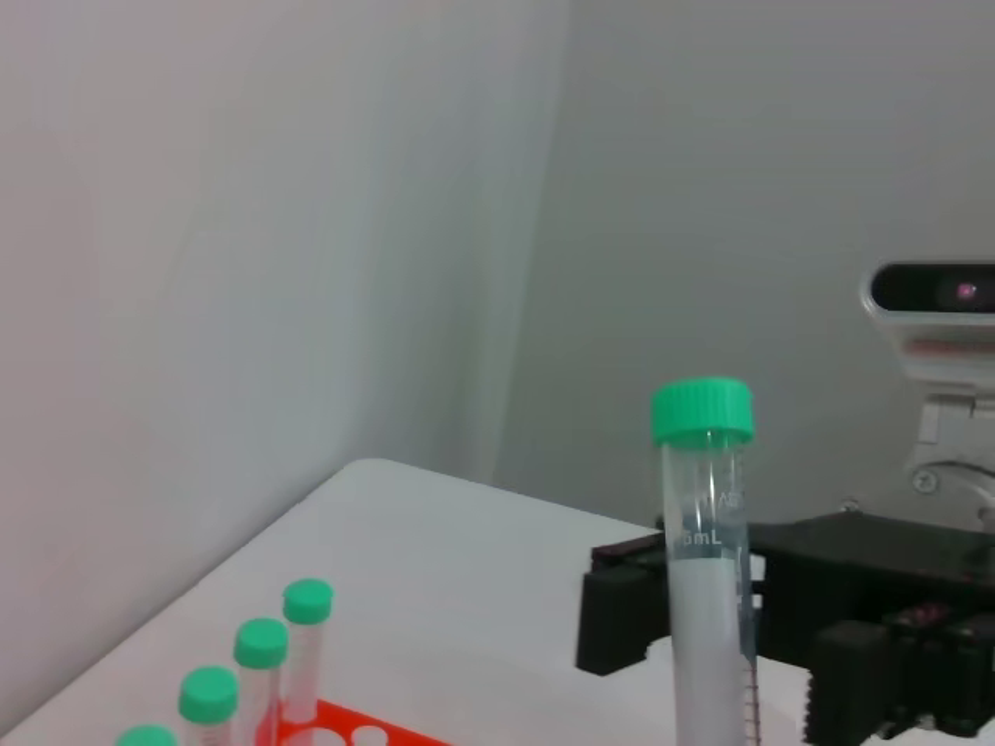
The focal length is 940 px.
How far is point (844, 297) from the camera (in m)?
1.09
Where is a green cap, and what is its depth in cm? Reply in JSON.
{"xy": [209, 692], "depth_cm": 40.8}
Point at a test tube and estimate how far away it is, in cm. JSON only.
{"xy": [260, 641], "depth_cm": 45.3}
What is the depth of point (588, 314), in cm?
118.9
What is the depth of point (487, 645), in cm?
63.1
